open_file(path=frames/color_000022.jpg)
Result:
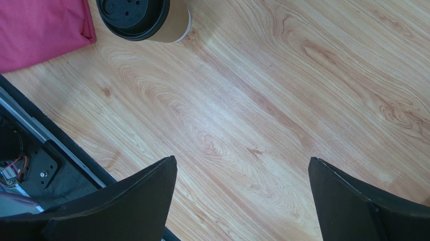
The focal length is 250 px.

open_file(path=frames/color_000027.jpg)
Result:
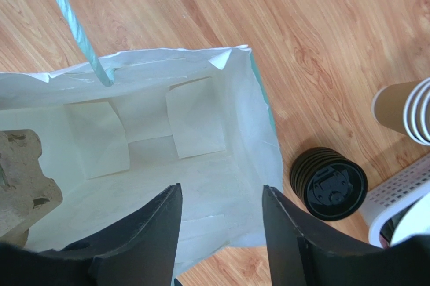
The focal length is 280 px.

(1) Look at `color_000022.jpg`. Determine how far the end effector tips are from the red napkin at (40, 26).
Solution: 0.442 meters
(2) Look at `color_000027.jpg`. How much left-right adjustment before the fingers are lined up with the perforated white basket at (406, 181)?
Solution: 0.275 meters right
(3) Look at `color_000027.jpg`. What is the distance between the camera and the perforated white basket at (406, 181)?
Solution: 0.418 meters
